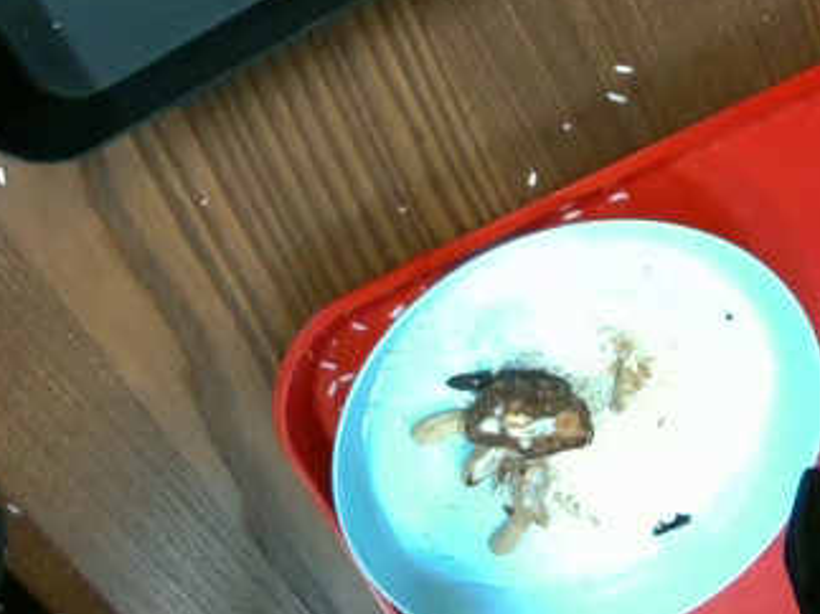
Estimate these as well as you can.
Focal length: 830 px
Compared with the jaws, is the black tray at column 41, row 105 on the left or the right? The answer is left.
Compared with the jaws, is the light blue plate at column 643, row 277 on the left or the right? The answer is right.
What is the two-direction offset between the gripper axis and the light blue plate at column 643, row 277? Shift 3.5 inches right and 3.0 inches down.
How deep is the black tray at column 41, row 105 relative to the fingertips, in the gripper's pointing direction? About 6.6 inches, forward only.
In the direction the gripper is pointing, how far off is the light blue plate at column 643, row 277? Something like 7.3 inches.
